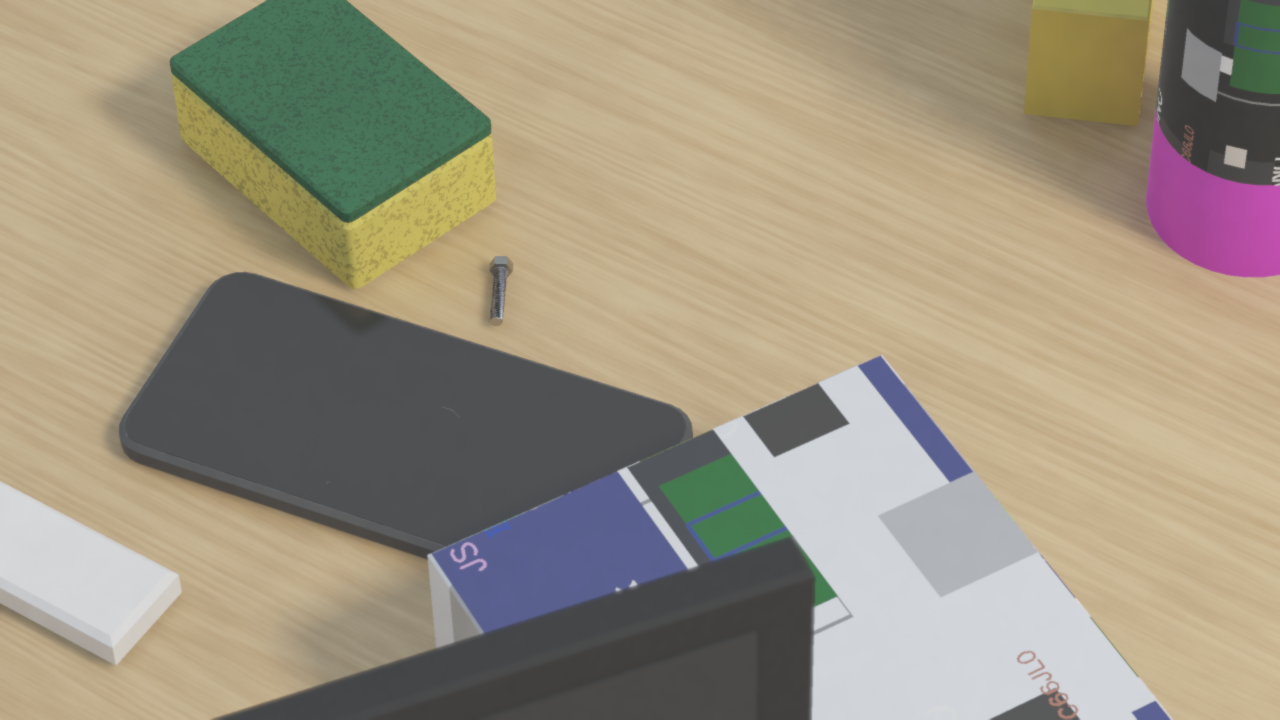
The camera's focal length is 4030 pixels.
- the phone at column 376, row 418 depth estimate (centimeters): 116.1
- the bolt at column 499, row 287 camera range (centimeters): 119.8
- depth at pixel column 359, row 353 (centimeters): 117.7
- est. distance the phone at column 376, row 418 to pixel column 850, row 370 (centimeters): 14.7
- the sponge at column 334, row 133 distance to camera (centimeters): 119.8
- the bolt at column 499, row 287 to the sponge at column 334, row 133 dist (centimeters): 6.7
